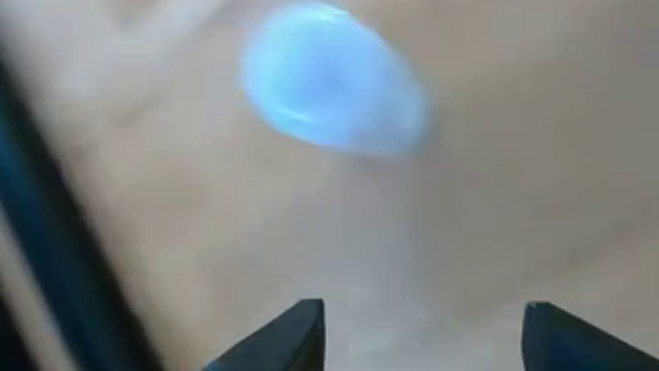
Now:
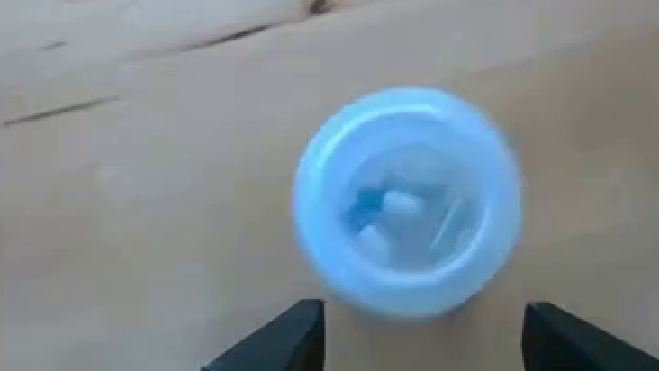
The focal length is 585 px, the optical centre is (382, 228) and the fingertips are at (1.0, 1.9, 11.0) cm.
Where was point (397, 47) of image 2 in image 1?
out of view
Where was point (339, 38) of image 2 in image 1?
out of view
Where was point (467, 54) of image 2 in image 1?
out of view
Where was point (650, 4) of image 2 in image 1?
out of view
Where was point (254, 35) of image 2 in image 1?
[240, 5]
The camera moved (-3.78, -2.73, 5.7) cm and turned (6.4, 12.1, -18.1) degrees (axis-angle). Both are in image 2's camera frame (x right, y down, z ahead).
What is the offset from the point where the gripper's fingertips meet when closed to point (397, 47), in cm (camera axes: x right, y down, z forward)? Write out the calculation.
Same point in image 1: out of view, so can't triangulate
Estimated depth ≈ 14.9 cm
Right of the camera = (x - centre x) * depth / focal length = (397 - 382) * 14.9 / 585 = 0.4 cm
Down from the camera = (y - centre y) * depth / focal length = (47 - 228) * 14.9 / 585 = -4.6 cm
Offset = (right, down, depth) - fingertips = (0.4, -4.6, 14.9) - (1.0, 1.9, 11.0) = (-0.6, -6.5, 3.9) cm
Between the fingers? no
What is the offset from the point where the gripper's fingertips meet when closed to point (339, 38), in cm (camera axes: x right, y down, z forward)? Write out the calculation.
Same point in image 1: out of view, so can't triangulate
Estimated depth ≈ 15.1 cm
Right of the camera = (x - centre x) * depth / focal length = (339 - 382) * 15.1 / 585 = -1.1 cm
Down from the camera = (y - centre y) * depth / focal length = (38 - 228) * 15.1 / 585 = -4.9 cm
Offset = (right, down, depth) - fingertips = (-1.1, -4.9, 15.1) - (1.0, 1.9, 11.0) = (-2.1, -6.8, 4.1) cm
Between the fingers? no
